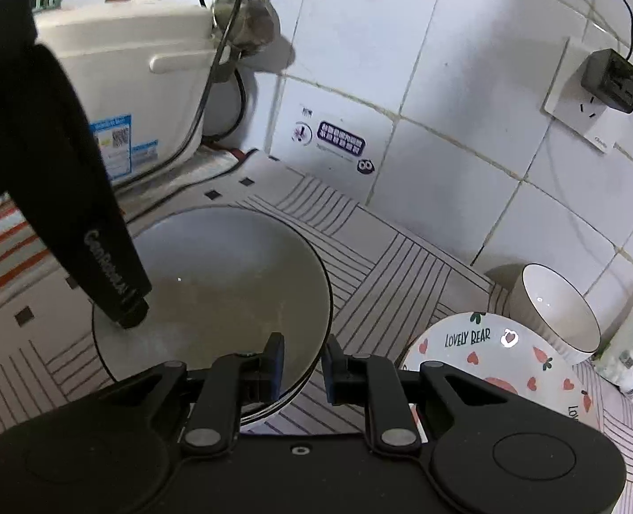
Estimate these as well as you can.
the spot at pixel <494, 33> depth	21.5 centimeters.
the spot at pixel <417, 304> depth value	27.4 centimeters.
estimated depth of the spot at pixel <370, 173>	35.2 centimeters.
depth order the spot at pixel <460, 154> vs the spot at pixel <285, 101> - farther	The spot at pixel <285, 101>.
